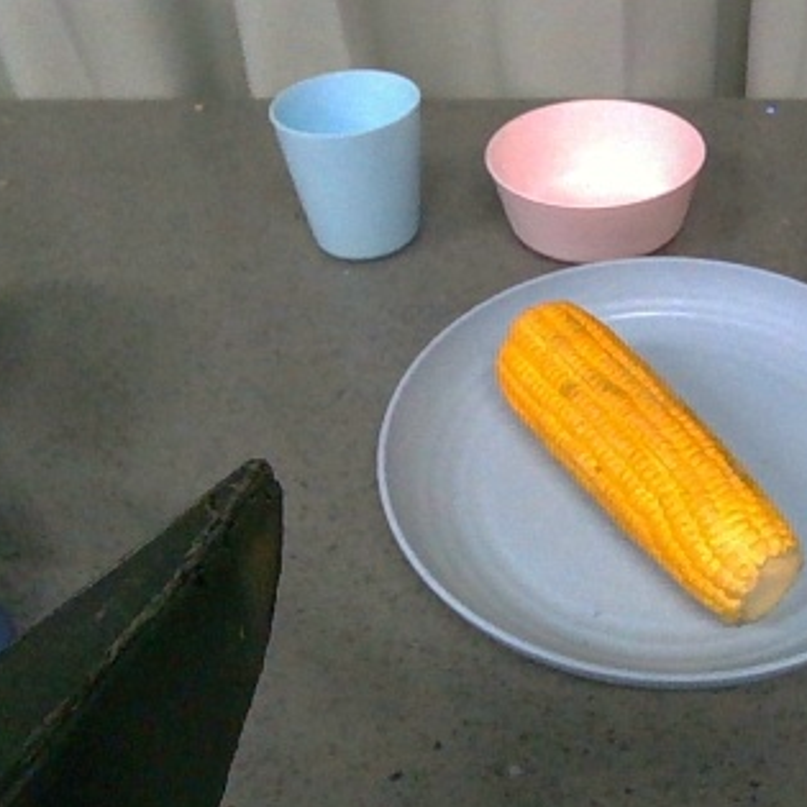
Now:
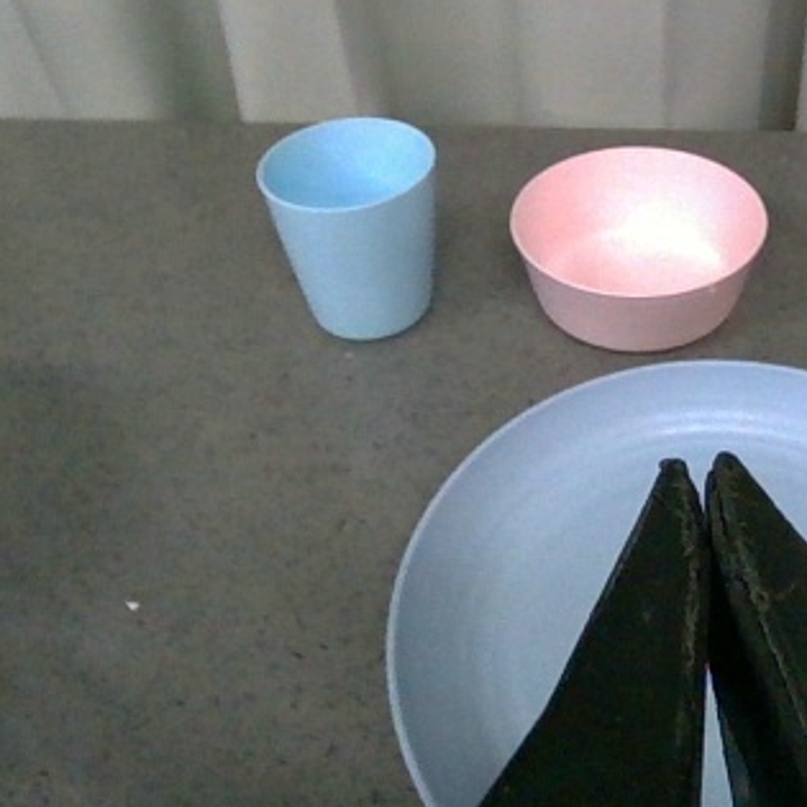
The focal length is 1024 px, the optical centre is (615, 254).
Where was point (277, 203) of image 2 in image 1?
[286, 132]
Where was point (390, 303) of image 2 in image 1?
[382, 227]
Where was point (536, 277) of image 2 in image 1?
[506, 199]
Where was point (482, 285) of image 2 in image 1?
[463, 219]
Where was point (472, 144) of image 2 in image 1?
[457, 112]
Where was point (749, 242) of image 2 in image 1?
[689, 167]
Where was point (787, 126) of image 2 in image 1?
[738, 94]
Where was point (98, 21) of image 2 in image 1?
[125, 9]
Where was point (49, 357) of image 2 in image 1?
[89, 278]
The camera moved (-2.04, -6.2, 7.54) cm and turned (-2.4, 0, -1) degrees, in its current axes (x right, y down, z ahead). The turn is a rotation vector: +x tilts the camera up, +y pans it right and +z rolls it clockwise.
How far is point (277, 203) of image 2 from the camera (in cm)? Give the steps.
Same point in image 1: (286, 132)
Lens distortion: small
Corrected for the turn = (286, 132) rotated by (2.4, 0, 1) degrees = (287, 82)
Shift in y = 82 - 203 = -121 px
Pixels from centre = 82 - 254 = -172 px
Depth = (focal length * move down - pixels from centre * move ahead) / shift = (1024 * (-6.2) - (-172) * 7.54) / (-121) = (-6348.8 - (-1296.88)) / (-121) = -5051.92 / (-121) = 41.8 cm
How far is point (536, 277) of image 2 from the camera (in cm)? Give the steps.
Same point in image 1: (506, 199)
Lens distortion: small
Corrected for the turn = (506, 199) rotated by (2.4, 0, 1) degrees = (507, 154)
Shift in y = 154 - 277 = -123 px
Pixels from centre = 154 - 254 = -100 px
Depth = (focal length * move down - pixels from centre * move ahead) / shift = (1024 * (-6.2) - (-100) * 7.54) / (-123) = (-6348.8 - (-754)) / (-123) = -5594.8 / (-123) = 45.5 cm
